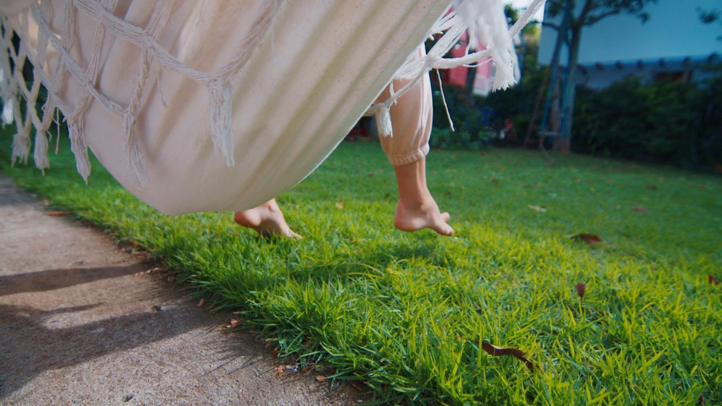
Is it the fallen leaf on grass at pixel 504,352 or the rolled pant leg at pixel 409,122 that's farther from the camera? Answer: the rolled pant leg
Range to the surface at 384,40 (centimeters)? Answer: around 91.6 centimeters
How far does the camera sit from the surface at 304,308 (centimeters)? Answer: around 120.8 centimeters
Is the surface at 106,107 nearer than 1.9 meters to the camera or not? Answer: yes
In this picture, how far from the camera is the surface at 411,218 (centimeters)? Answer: around 156.3 centimeters
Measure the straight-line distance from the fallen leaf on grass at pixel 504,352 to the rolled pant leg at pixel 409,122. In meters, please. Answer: around 0.663 meters
